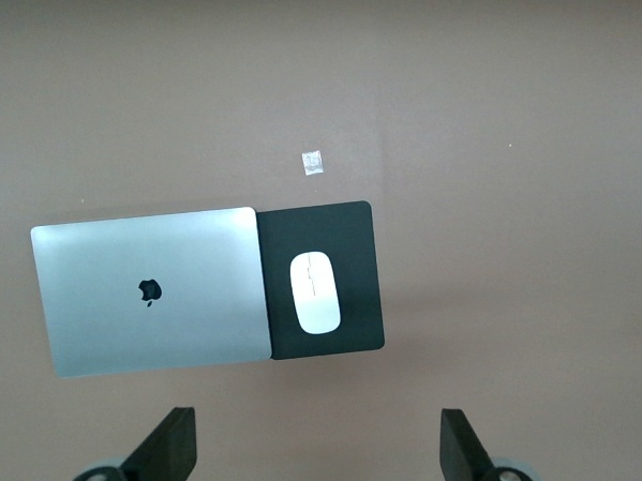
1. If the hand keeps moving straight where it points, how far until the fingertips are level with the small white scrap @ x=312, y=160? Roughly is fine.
40 centimeters
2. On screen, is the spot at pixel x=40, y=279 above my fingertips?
yes
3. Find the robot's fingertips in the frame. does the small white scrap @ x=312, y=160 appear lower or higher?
higher
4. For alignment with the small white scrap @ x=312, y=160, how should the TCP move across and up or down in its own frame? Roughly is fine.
3 centimeters to the left, then 16 centimeters up
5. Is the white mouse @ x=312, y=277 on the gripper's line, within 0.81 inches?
no
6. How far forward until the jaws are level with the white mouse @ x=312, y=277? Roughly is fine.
40 centimeters
